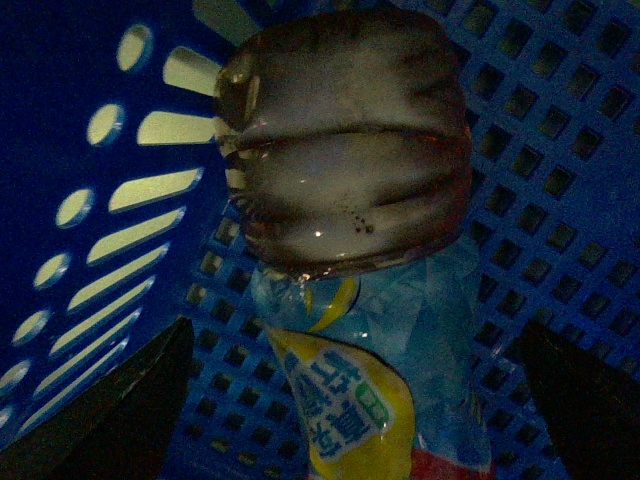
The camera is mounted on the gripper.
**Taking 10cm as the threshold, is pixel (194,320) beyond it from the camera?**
Yes

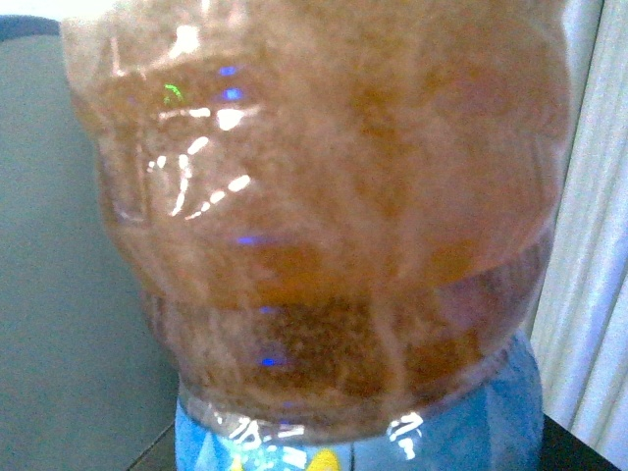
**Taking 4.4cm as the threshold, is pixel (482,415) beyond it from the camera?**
Yes

